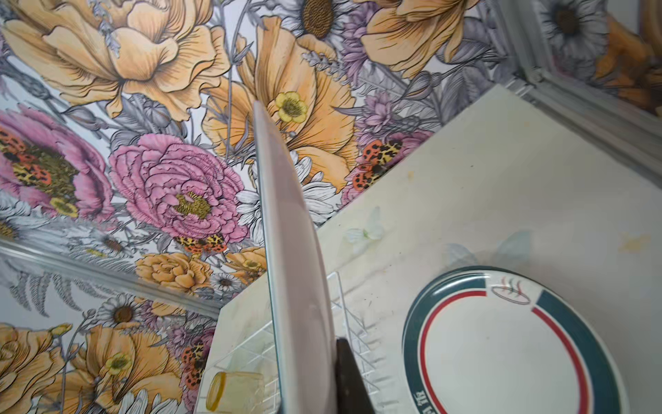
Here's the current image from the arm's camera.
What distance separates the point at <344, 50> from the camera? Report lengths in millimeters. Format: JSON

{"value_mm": 398}

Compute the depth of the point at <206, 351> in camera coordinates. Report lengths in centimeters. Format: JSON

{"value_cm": 92.4}

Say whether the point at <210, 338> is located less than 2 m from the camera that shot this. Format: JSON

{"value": true}

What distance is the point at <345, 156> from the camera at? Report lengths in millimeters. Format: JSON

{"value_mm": 541}

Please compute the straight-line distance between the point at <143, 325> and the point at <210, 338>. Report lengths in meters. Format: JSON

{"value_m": 0.242}

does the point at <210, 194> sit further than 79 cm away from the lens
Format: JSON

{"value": false}

